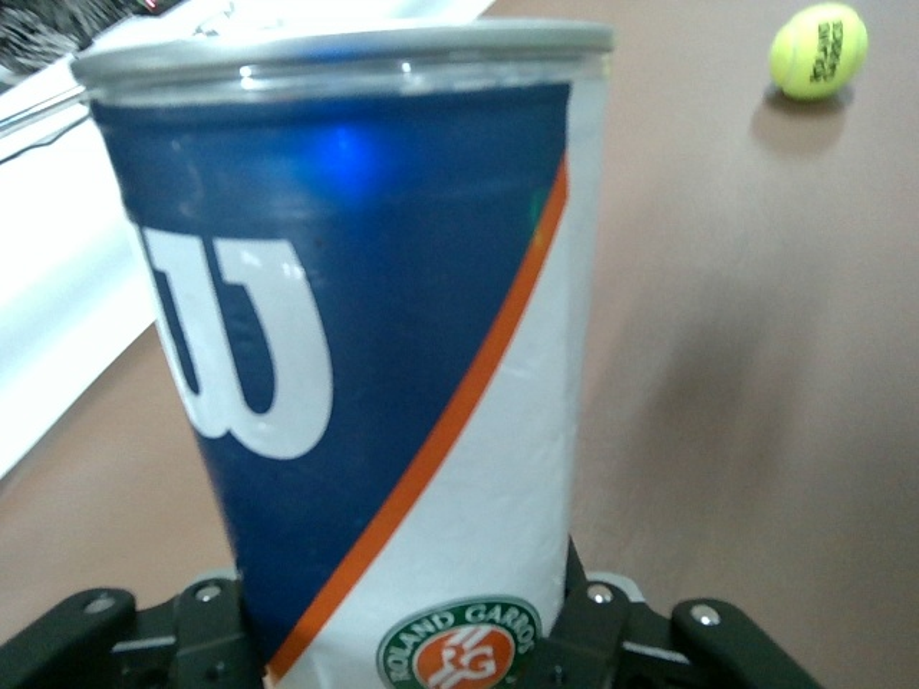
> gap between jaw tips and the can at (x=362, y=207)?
0.132 m
